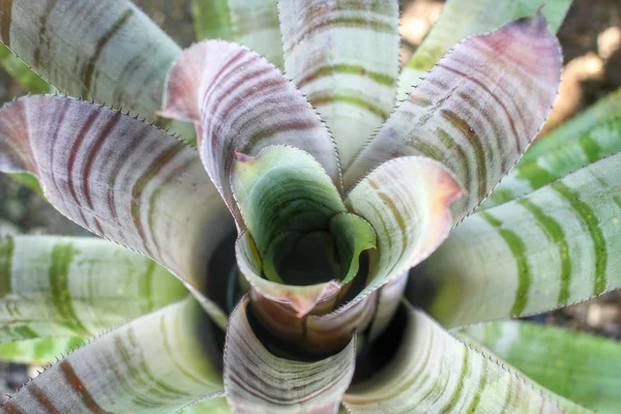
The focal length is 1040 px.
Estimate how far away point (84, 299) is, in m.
0.698
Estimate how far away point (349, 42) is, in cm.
65.9
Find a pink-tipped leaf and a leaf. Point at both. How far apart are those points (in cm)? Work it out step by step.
Pink-tipped leaf: at (242, 111), depth ~ 57.2 cm
Leaf: at (475, 109), depth ~ 58.0 cm
Offset across the image ~ 13.0 cm
Depth offset = 58.0 - 57.2 = 0.8 cm
Distance = sqrt(offset across the image**2 + depth offset**2) = sqrt(13.0**2 + 0.8**2) = 13.0 cm
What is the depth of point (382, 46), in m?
0.669
